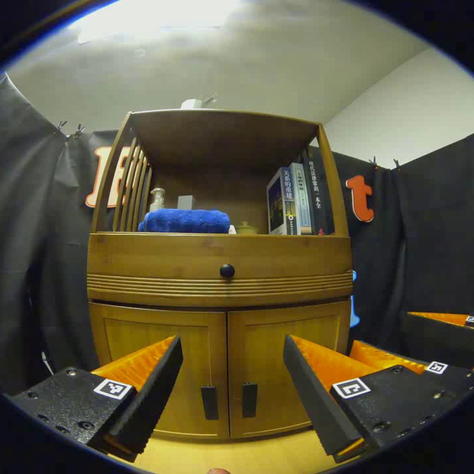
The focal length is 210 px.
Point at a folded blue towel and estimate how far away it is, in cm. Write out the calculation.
Location: (185, 220)
Opposite edges: (143, 220), (230, 222)
Span in pixels = √((230 − 143)² + (222 − 220)²) = 87 px
Actual span ≈ 18.0 cm
Depth = focal length × actual span / span in pixels = 210 × 18.0 / 87 = 43.4 cm
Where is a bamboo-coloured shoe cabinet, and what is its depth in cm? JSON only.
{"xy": [220, 276], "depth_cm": 36.3}
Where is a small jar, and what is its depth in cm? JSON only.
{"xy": [157, 197], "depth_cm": 62.2}
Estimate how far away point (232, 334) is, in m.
0.357
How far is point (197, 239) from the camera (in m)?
0.368
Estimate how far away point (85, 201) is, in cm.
70.4
